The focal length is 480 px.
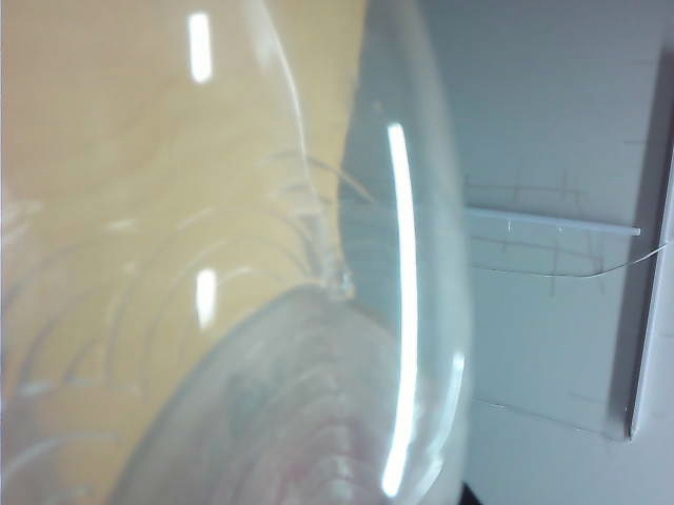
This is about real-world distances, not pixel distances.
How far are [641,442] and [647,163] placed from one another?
84.1 cm

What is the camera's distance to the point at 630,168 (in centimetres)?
149.3

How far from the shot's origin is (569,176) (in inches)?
60.76

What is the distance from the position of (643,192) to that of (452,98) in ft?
2.210

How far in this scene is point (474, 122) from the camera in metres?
1.640

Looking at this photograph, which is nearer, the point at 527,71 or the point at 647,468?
the point at 647,468

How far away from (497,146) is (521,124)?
4.04 inches

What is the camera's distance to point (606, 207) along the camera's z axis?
1505mm

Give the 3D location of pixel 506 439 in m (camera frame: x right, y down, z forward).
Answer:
(0.519, 0.600, 1.533)

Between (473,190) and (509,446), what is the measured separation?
2.742 ft

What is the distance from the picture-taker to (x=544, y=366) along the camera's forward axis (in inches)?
59.79

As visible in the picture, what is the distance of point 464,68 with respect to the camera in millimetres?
1658

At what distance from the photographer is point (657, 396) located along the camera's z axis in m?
1.414

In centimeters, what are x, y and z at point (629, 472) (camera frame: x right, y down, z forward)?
(85.1, 66.1, 142.5)

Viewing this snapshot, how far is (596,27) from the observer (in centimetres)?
154.3

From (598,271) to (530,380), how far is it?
0.400 metres

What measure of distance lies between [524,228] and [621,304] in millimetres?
362

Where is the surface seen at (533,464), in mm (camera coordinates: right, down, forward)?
(594, 667, 1503)

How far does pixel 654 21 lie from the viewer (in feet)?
4.916

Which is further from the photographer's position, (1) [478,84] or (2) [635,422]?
(1) [478,84]
